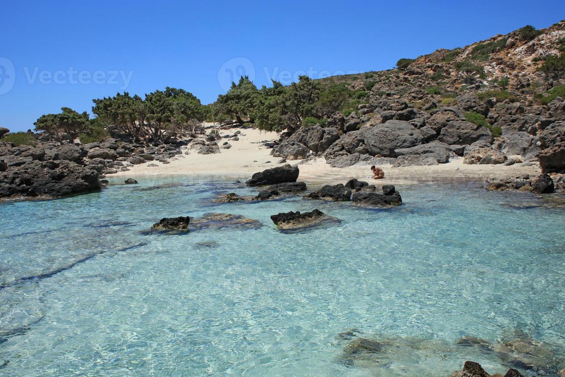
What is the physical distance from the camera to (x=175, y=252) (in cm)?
1001

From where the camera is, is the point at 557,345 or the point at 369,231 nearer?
the point at 557,345

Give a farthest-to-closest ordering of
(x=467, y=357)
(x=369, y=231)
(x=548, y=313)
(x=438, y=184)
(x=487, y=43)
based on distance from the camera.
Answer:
1. (x=487, y=43)
2. (x=438, y=184)
3. (x=369, y=231)
4. (x=548, y=313)
5. (x=467, y=357)

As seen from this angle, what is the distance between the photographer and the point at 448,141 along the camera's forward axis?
26.5m

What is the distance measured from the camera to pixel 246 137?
151 feet

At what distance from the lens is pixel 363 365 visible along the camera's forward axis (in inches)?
197

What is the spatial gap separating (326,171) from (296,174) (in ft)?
14.4

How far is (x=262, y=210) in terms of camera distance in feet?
49.0

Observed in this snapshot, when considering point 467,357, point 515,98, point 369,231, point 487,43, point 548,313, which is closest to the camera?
point 467,357

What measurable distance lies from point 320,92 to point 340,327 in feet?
116

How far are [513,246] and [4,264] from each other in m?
11.1

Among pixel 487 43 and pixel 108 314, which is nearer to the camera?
pixel 108 314

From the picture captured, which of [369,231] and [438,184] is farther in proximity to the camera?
[438,184]

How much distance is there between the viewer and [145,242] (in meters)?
11.0

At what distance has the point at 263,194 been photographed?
686 inches

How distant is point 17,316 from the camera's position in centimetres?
650

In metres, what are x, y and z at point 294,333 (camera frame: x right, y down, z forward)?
(0.16, 1.98, 5.93)

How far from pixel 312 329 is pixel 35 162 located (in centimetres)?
2040

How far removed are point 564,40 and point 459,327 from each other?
219 ft

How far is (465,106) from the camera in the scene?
3135 cm

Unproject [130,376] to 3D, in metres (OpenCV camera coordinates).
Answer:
(-1.74, 2.16, 4.90)

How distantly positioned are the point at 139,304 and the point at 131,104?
40457 millimetres

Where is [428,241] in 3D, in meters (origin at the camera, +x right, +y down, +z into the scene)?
(3.47, 1.26, 10.46)
